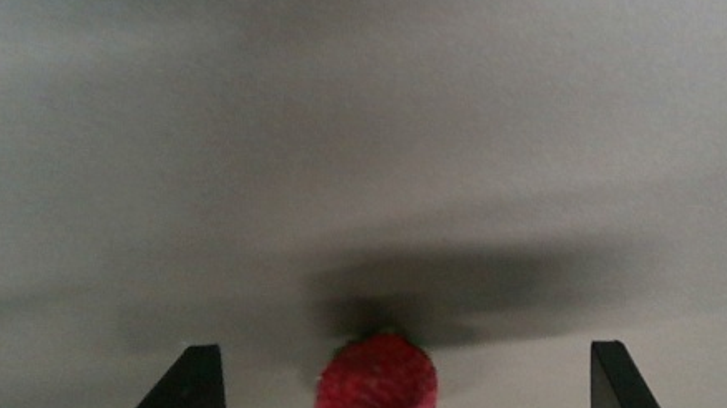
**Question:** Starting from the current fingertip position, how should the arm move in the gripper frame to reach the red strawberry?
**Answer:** 0.8 cm left, 0.7 cm down and 0.3 cm back, relative to the hand.

